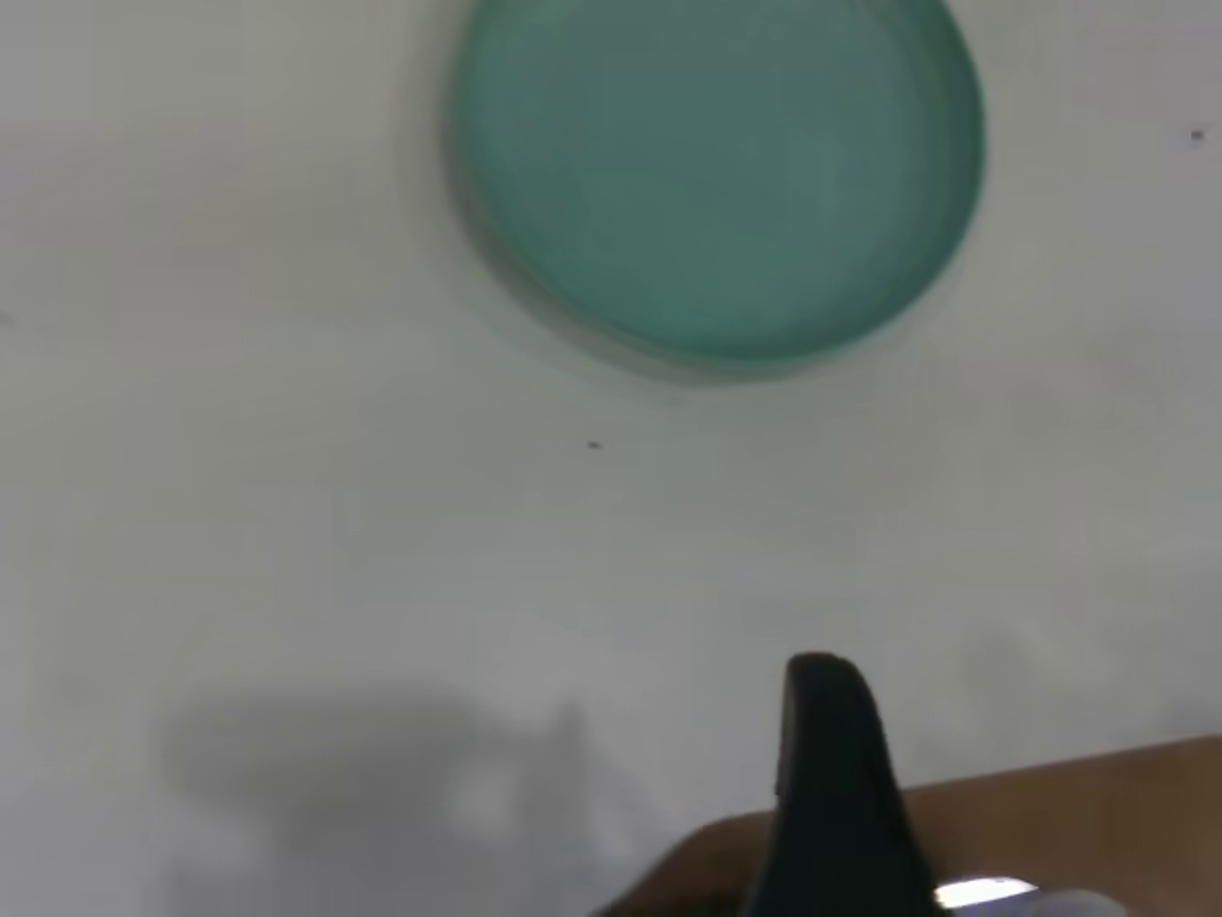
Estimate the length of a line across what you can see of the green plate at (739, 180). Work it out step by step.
Real span ≈ 18.8 cm
Opposite edges: (470, 182), (980, 182)
Apparent span = 980 − 470 = 510 px
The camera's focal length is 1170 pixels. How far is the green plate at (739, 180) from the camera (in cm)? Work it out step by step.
Depth = focal length × real span ÷ apparent span = 1170 × 18.8 ÷ 510 = 43.1 cm
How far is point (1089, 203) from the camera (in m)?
0.470
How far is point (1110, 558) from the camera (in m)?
0.445
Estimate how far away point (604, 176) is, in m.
0.427
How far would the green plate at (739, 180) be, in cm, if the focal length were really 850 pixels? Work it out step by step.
Depth = focal length × real span ÷ apparent span = 850 × 18.8 ÷ 510 = 31.3 cm
